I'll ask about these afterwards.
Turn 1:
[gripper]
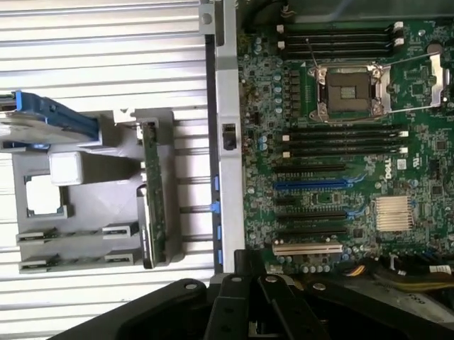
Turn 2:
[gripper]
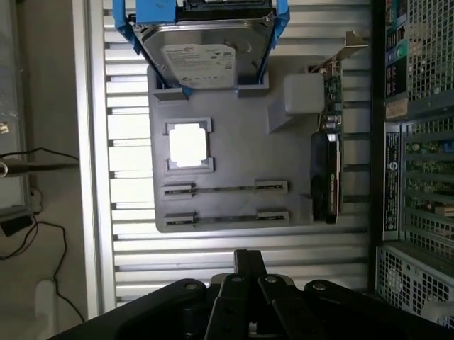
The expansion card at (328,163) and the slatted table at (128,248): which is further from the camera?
The slatted table.
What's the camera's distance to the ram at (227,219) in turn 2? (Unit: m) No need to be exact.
Roughly 0.34 meters.
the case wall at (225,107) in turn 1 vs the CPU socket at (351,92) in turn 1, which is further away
The CPU socket.
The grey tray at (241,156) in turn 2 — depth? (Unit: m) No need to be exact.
Roughly 0.34 meters.
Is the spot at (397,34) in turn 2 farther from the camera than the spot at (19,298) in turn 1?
No.
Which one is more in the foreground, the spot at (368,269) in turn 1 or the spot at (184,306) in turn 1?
The spot at (184,306) in turn 1.
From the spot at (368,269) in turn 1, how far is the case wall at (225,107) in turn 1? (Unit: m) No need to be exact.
Roughly 0.24 meters.
